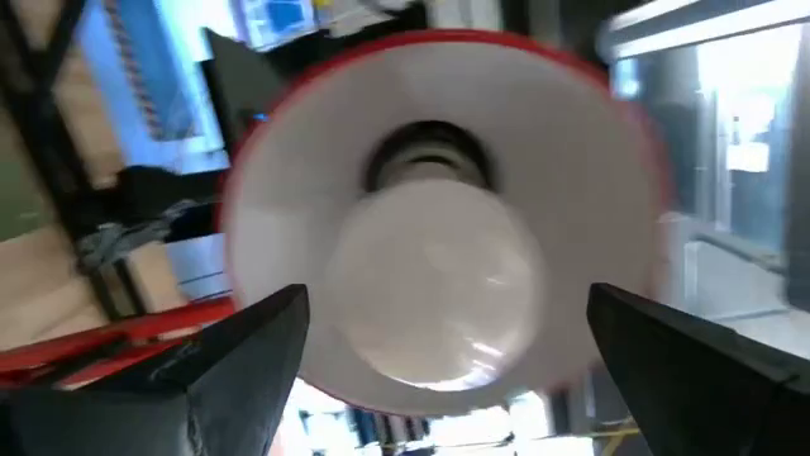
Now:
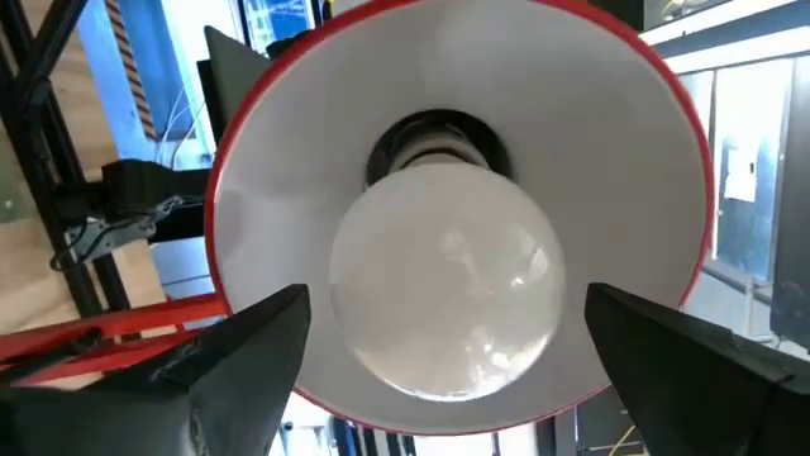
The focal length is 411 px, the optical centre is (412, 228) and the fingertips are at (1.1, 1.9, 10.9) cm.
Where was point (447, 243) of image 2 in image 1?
[431, 252]
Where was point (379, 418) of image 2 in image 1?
[384, 405]
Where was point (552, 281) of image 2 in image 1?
[531, 282]
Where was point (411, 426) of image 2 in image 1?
[414, 410]
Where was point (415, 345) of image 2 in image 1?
[405, 335]
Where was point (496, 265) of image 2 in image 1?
[478, 269]
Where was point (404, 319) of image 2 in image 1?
[394, 314]
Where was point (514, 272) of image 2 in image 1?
[495, 275]
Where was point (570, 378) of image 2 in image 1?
[563, 360]
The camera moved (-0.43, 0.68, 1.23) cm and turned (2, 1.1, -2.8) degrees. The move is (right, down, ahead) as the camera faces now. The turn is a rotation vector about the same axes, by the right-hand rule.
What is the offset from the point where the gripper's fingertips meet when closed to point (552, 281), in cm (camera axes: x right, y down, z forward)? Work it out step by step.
Match in image 1: (531, 282)
Lens distortion: small
Corrected for the turn = (531, 282) rotated by (-2, -1.1, 2.8) degrees = (520, 302)
Shift in x = 520 − 552 = -32 px
Pixels from centre = 520 − 412 = 108 px
Depth = (focal length × move right − pixels from centre × move ahead) / shift = (411 × (-0.43) − 108 × 1.23) / (-32) = (-176.73 − 132.84) / (-32) = -309.57 / (-32) = 9.7 cm
Right of the camera = (x − centre x) × depth / focal length = (552 − 412) × 9.7 / 411 = 3.3 cm
Down from the camera = (y − centre y) × depth / focal length = (281 − 228) × 9.7 / 411 = 1.3 cm
Offset = (right, down, depth) − fingertips = (3.3, 1.3, 9.7) − (1.1, 1.9, 10.9) = (2.2, -0.6, -1.2) cm
Between the fingers? maybe
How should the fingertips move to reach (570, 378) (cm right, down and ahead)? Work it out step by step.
Match in image 1: (563, 360)
Lens distortion: small
Corrected for the turn = (563, 360) rotated by (-2, -1.1, 2.8) degrees = (549, 382)
Shift in x = 549 − 570 = -21 px
Pixels from centre = 549 − 412 = 137 px
Depth = (focal length × move right − pixels from centre × move ahead) / shift = (411 × (-0.43) − 137 × 1.23) / (-21) = (-176.73 − 168.51) / (-21) = -345.24 / (-21) = 16.4 cm
Right of the camera = (x − centre x) × depth / focal length = (570 − 412) × 16.4 / 411 = 6.3 cm
Down from the camera = (y − centre y) × depth / focal length = (378 − 228) × 16.4 / 411 = 6.0 cm
Offset = (right, down, depth) − fingertips = (6.3, 6.0, 16.4) − (1.1, 1.9, 10.9) = (5.2, 4.1, 5.5) cm
Between the fingers? no
